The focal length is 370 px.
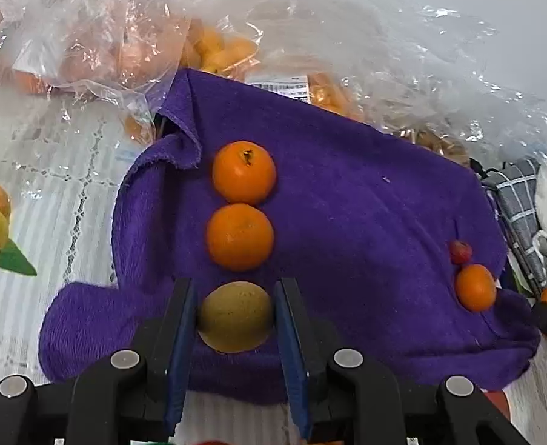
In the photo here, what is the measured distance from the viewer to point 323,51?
30.8 cm

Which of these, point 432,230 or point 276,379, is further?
point 432,230

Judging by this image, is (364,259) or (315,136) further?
(315,136)

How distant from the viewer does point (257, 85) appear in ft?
0.960

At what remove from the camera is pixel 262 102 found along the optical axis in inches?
11.03

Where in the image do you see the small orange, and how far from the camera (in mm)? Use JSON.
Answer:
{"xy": [475, 287], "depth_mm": 272}

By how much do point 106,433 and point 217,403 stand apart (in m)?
0.135

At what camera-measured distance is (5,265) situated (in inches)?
6.41

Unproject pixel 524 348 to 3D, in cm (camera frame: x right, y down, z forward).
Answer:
(21.5, 11.0, 25.1)

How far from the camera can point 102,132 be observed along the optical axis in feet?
0.782

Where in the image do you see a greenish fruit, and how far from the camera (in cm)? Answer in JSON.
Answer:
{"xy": [235, 317], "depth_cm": 11.2}

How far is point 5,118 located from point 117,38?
0.328ft

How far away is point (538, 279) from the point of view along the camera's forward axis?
0.349 m

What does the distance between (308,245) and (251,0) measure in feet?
0.683

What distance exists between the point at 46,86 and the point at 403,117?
12.41 inches

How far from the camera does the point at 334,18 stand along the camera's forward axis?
30.8cm

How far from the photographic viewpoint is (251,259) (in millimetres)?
209

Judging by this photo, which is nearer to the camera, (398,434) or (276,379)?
(398,434)

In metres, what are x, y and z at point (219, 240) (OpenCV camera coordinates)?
(-0.029, 0.010, 0.203)
